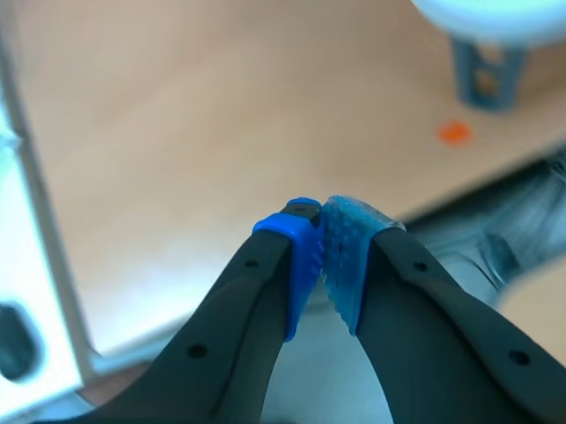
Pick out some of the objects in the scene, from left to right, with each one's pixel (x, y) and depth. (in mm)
- blue plastic object: [307, 239], 113 mm
- blue plastic object: [350, 224], 113 mm
- small orange object: [454, 132], 419 mm

